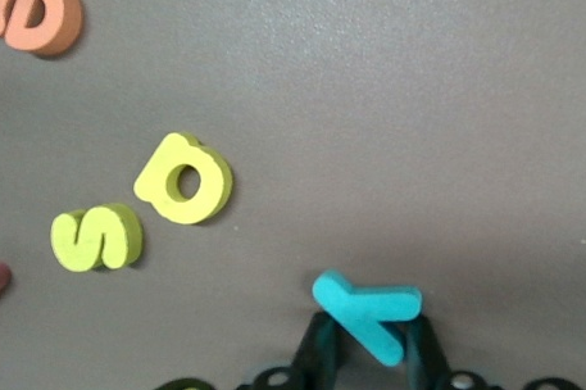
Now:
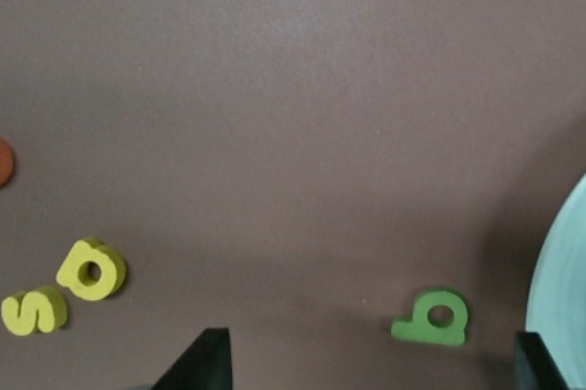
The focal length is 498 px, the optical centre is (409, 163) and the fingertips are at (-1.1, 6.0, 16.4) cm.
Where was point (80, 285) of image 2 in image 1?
[168, 199]
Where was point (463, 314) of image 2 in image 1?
out of view
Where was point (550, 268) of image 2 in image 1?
out of view
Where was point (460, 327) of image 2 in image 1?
out of view
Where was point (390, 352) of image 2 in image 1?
out of view
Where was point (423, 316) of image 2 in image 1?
out of view
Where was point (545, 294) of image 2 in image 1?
out of view
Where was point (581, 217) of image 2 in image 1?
out of view
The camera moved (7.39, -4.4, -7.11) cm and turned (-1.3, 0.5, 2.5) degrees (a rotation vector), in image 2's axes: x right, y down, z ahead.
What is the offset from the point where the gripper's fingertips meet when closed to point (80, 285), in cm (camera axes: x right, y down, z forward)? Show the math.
Same point in image 1: (168, 199)
Lens distortion: small
With the camera's turn undone = (168, 199) rotated by (1.3, -0.5, -2.5) degrees = (165, 198)
Shift in y = 198 - 285 = -87 px
Pixels from centre = 198 - 163 = 35 px
Depth = (focal length * move down - pixels from centre * move ahead) / shift = (498 * (-4.4) - 35 * (-7.11)) / (-87) = (-2191.2 - (-248.85)) / (-87) = -1942.35 / (-87) = 22.3 cm
Right of the camera ≈ -15.0 cm
Down from the camera ≈ 5.5 cm
Offset = (right, down, depth) - fingertips = (-15.0, 5.5, 22.3) - (-1.1, 6.0, 16.4) = (-13.9, -0.5, 5.9) cm
Would the fingertips close on that exact spot? no
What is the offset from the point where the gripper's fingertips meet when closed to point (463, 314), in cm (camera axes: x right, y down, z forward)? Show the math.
Same point in image 1: out of view, so can't triangulate
Estimated depth ≈ 21.5 cm
Right of the camera = (x - centre x) * depth / focal length = (463 - 409) * 21.5 / 498 = 2.3 cm
Down from the camera = (y - centre y) * depth / focal length = (314 - 163) * 21.5 / 498 = 6.5 cm
Offset = (right, down, depth) - fingertips = (2.3, 6.5, 21.5) - (-1.1, 6.0, 16.4) = (3.4, 0.5, 5.1) cm
Would the fingertips close on that exact spot? no
